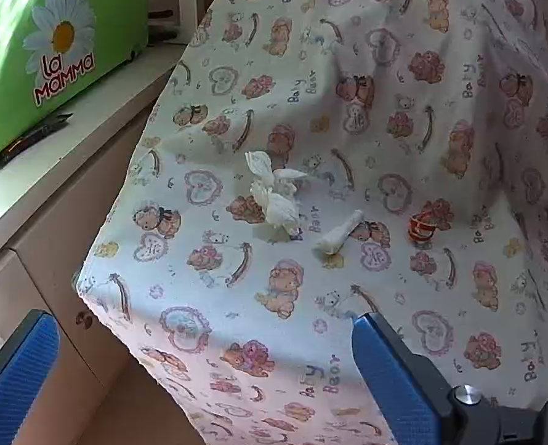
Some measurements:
**Question:** does the bear-print cloth seen at (x=420, y=92) sit further than 20 in away from the lens
(yes/no)
**Answer:** no

**Question:** Depth reading at the small red-orange wrapper seen at (x=422, y=228)? Tell me briefly.
**Answer:** Close to 12 in.

**Question:** Report the depth value at the knotted white tissue wad seen at (x=274, y=197). Answer in a sentence.
**Answer:** The knotted white tissue wad seen at (x=274, y=197) sits about 12 in away.

**Question:** how far is the surface at (x=99, y=337) from the small red-orange wrapper seen at (x=422, y=228) in real life
Answer in a sentence.
**Answer:** It comes to 17 in.

**Question:** Which one is more distant from the lens: the rolled white paper twist seen at (x=338, y=233) or the surface at (x=61, y=409)? Tell me briefly.
**Answer:** the surface at (x=61, y=409)

**Question:** Next, the distance between the rolled white paper twist seen at (x=338, y=233) and the bear-print cloth seen at (x=420, y=92). Tell me briefly.
**Answer:** Roughly 6 in.

**Question:** How much distance lies between the knotted white tissue wad seen at (x=274, y=197) and the surface at (x=476, y=340), point to point? Tell me briefly.
**Answer:** Roughly 8 in in a straight line.

**Question:** Does the surface at (x=425, y=181) fall at a range of less than 7 in from the camera? (yes/no)
**Answer:** no

